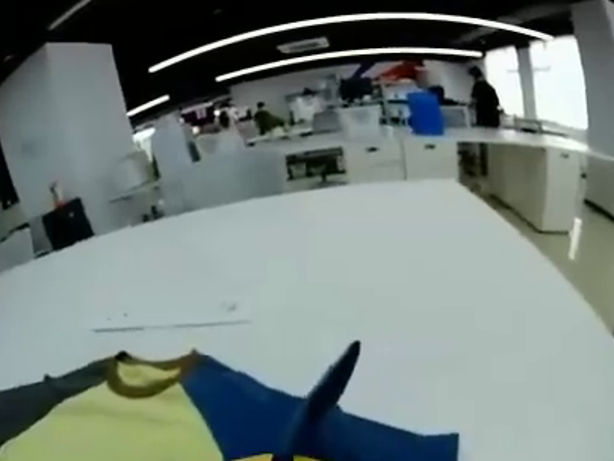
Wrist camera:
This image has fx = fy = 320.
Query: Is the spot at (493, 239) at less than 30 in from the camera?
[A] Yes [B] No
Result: A
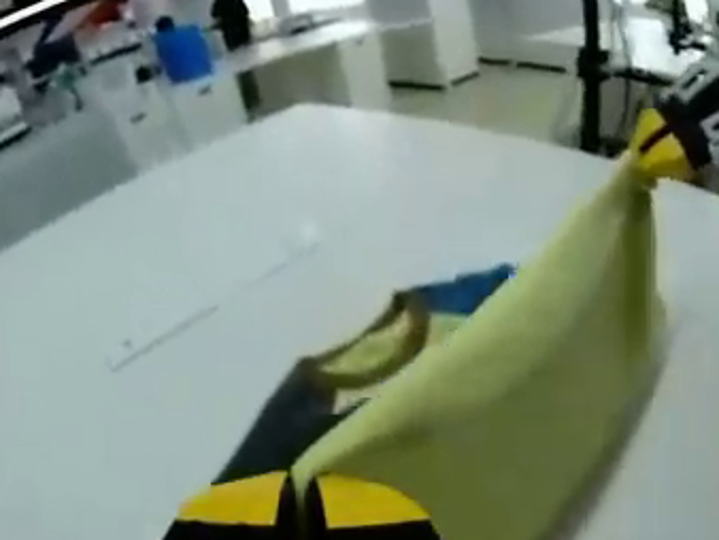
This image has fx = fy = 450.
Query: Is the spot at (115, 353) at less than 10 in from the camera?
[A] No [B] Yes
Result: A
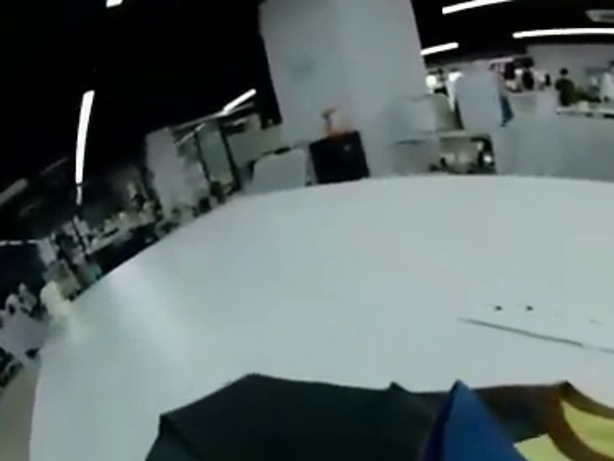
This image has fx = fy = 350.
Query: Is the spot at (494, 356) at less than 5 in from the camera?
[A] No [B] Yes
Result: A
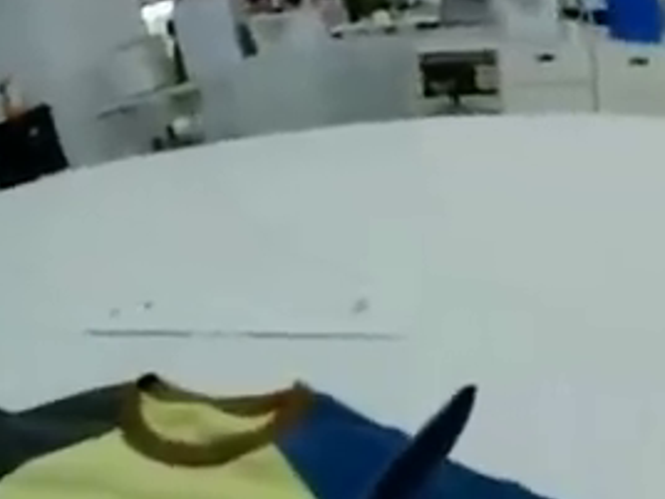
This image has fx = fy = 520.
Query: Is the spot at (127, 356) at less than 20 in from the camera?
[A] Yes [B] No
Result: A
